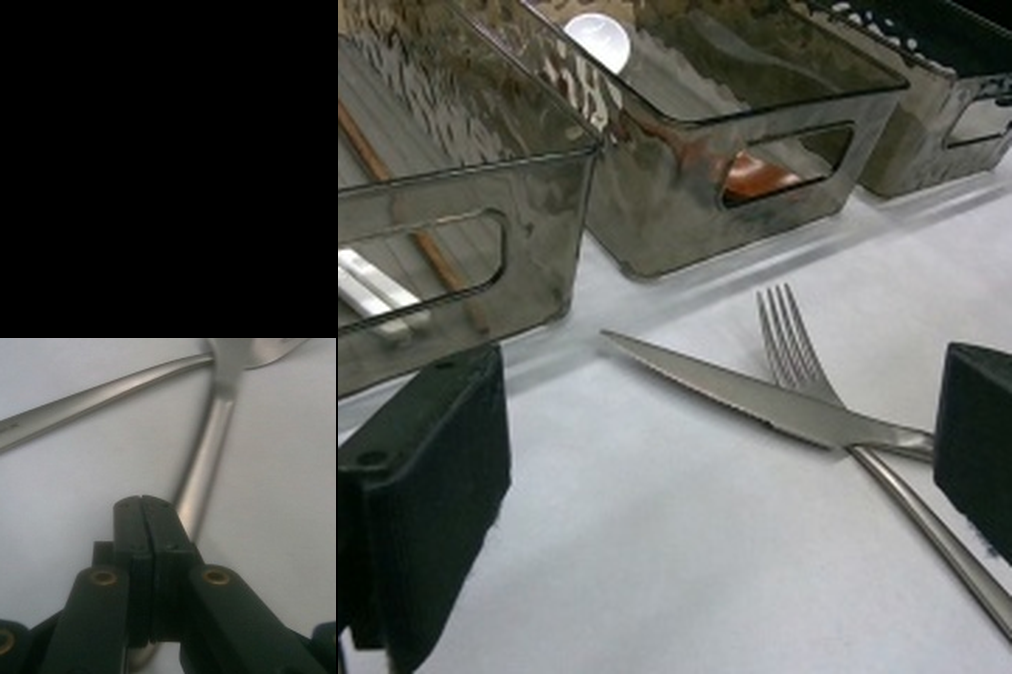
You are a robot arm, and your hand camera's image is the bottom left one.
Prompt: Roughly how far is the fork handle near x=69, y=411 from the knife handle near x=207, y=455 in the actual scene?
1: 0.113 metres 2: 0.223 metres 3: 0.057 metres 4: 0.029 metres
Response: 3: 0.057 metres

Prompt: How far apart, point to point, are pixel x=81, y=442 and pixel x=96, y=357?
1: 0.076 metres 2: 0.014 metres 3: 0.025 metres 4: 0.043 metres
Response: 4: 0.043 metres

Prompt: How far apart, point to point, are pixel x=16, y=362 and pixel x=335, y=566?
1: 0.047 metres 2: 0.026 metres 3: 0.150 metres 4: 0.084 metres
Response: 3: 0.150 metres

